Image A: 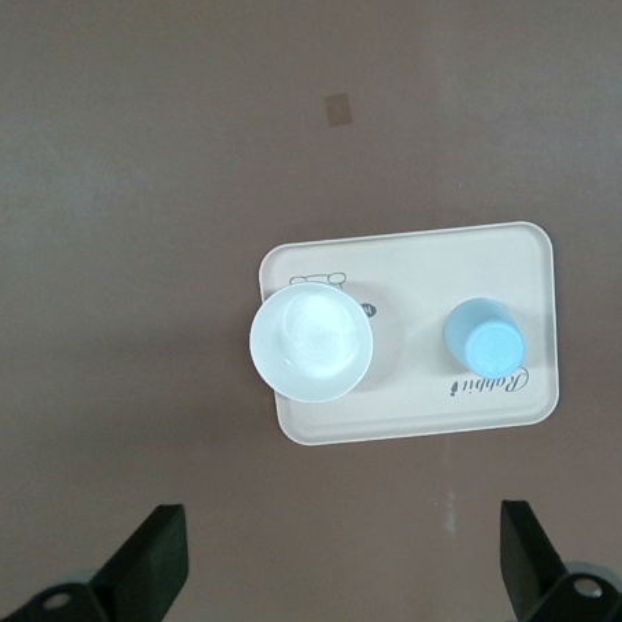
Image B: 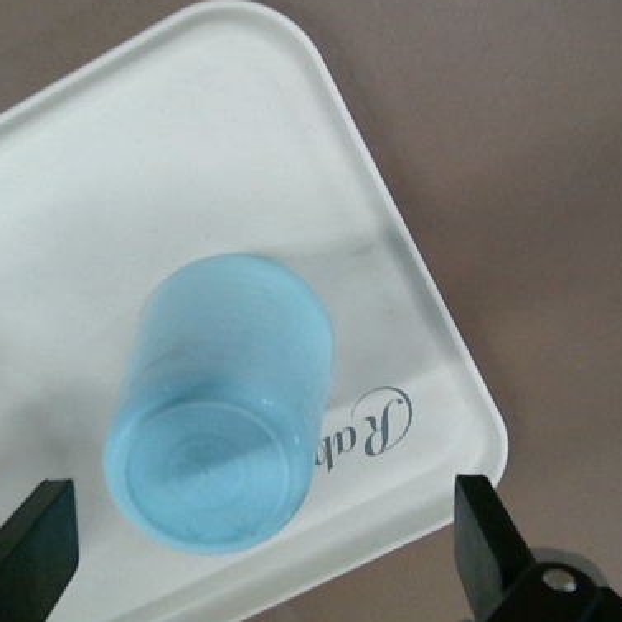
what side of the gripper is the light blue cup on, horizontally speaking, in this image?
Left
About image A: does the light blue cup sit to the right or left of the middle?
Right
